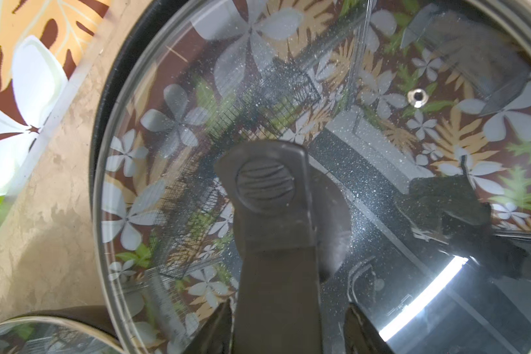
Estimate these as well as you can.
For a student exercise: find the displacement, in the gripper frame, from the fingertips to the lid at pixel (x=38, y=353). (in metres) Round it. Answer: left 0.30 / down 0.19 / forward 0.09
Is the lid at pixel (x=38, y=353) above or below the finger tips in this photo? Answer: below
